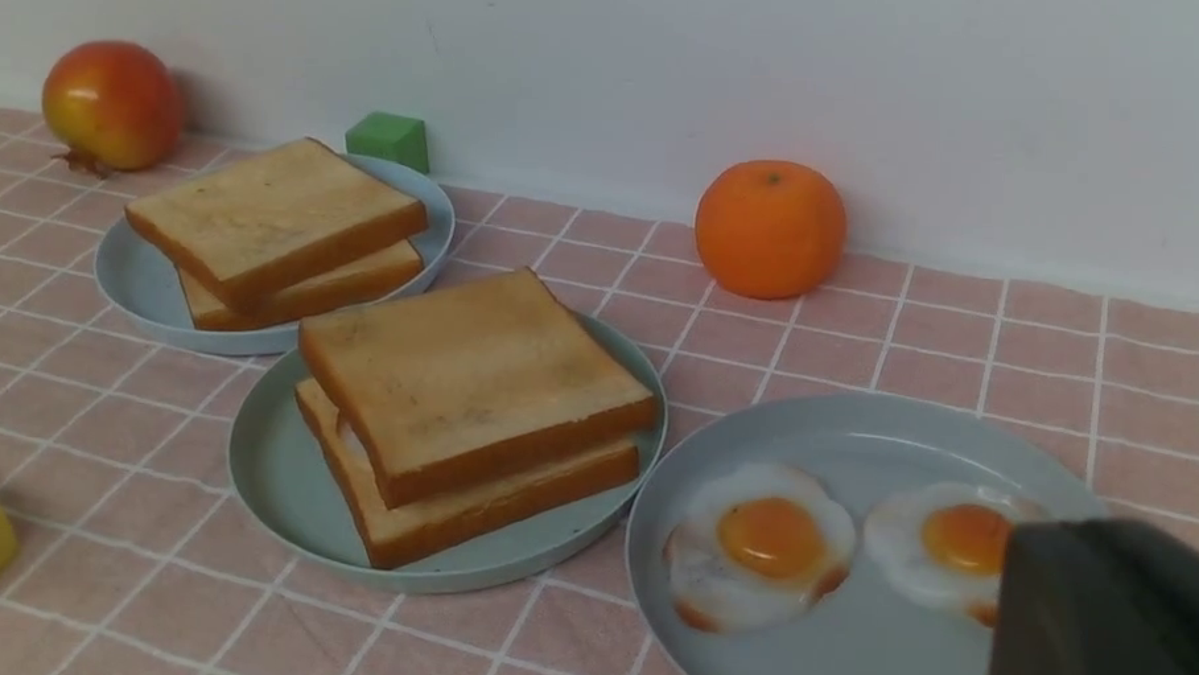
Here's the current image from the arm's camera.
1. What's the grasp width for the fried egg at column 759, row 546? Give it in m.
Approx. 0.077 metres.
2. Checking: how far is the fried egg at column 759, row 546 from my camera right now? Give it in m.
Approx. 0.459 metres.
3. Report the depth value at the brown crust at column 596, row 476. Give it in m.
Approx. 0.491 metres.
